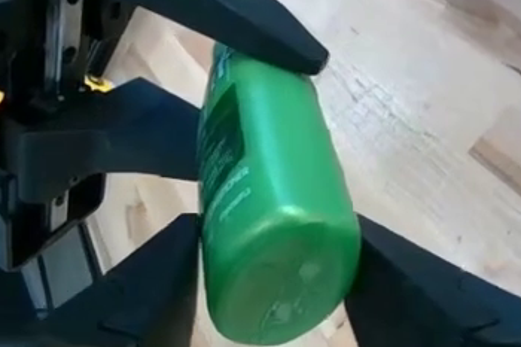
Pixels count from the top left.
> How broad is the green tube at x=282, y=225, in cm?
roughly 2.8 centimetres
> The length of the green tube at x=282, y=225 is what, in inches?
roughly 2.4 inches
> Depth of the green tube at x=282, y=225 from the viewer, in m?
roughly 0.078 metres
